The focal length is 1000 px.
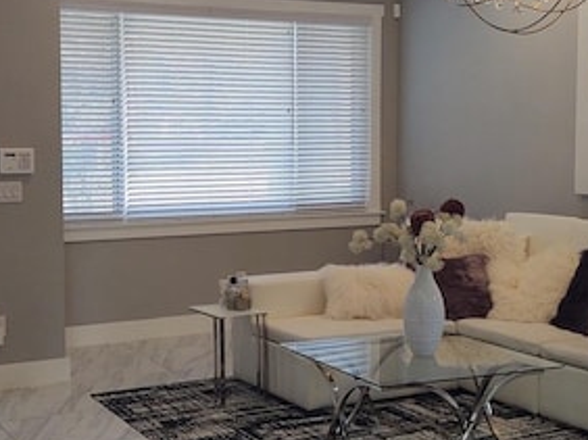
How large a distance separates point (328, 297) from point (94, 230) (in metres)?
1.93

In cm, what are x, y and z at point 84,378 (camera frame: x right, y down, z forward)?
(-122, 92, 576)

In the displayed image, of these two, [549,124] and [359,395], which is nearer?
[359,395]

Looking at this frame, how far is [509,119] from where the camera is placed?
21.5 feet

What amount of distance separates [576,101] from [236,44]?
7.88ft

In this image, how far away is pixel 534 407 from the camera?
16.4 feet

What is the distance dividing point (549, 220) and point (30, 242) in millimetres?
2959

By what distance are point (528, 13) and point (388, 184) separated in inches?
74.3

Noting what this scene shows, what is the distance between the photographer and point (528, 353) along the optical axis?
4.91 meters

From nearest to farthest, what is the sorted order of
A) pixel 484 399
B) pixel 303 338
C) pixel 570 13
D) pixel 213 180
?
pixel 484 399 → pixel 303 338 → pixel 570 13 → pixel 213 180

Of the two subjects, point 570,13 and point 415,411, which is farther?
point 570,13

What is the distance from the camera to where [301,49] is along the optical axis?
734 cm

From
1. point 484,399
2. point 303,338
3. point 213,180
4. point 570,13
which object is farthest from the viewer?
point 213,180

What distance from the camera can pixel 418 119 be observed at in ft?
24.6

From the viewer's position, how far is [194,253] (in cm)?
703

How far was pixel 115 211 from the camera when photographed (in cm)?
675

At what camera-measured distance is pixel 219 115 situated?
7065mm

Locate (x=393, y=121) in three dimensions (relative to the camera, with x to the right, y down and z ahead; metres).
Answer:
(0.76, -0.76, 7.72)

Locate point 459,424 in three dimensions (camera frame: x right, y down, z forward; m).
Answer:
(0.78, 0.97, 4.80)

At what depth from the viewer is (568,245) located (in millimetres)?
5531

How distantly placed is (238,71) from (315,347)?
121 inches

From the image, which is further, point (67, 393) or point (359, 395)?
point (67, 393)

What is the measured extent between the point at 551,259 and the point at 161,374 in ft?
7.60
